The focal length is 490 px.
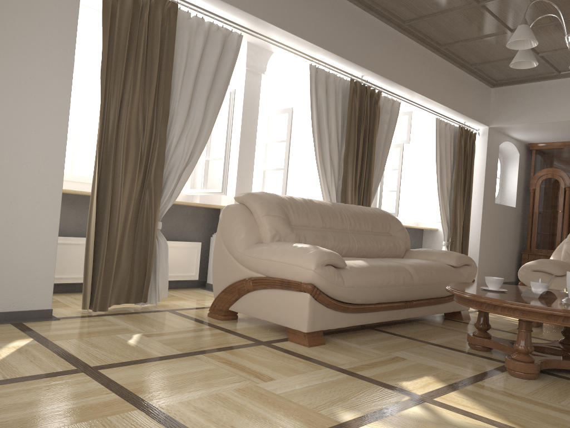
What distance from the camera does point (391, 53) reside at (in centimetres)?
527

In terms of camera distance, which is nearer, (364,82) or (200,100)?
(200,100)

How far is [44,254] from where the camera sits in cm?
289

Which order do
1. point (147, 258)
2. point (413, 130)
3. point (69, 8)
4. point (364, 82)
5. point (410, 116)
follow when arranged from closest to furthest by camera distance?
point (69, 8)
point (147, 258)
point (364, 82)
point (410, 116)
point (413, 130)

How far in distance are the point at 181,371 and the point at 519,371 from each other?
167cm

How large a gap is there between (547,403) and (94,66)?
388 cm

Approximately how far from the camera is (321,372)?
2317mm

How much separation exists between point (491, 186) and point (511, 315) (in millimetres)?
5157

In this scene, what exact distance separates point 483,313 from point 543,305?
2.28 feet

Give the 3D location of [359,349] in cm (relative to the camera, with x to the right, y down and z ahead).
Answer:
(42, 77, 282)

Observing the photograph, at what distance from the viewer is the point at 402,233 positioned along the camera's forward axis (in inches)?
173

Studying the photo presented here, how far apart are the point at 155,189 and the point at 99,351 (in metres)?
1.41

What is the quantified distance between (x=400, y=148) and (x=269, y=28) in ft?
8.70

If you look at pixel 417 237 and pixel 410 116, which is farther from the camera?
pixel 417 237

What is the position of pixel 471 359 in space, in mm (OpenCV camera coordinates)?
(1062, 828, 2807)

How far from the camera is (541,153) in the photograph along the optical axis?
25.8 feet

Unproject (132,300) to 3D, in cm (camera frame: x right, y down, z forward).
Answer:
(-108, 61, 349)

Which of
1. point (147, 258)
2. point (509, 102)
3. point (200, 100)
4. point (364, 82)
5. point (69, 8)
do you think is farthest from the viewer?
point (509, 102)

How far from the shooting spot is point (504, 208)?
24.8ft

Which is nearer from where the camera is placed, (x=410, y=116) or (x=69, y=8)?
(x=69, y=8)

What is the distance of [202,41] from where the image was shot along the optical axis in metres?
3.78

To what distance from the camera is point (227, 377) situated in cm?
214

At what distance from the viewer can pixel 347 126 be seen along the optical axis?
4.98 meters
